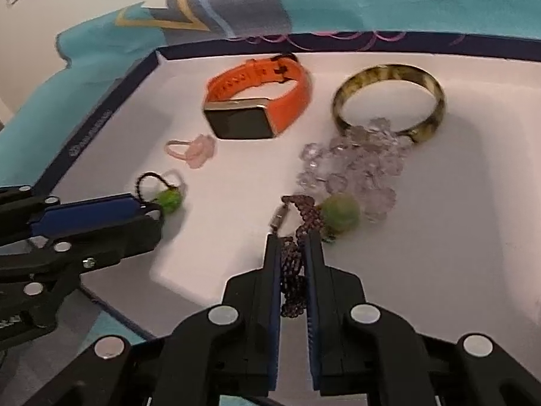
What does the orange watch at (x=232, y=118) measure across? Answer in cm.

6.2 centimeters.

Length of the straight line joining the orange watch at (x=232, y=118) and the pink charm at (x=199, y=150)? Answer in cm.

2.8 centimeters.

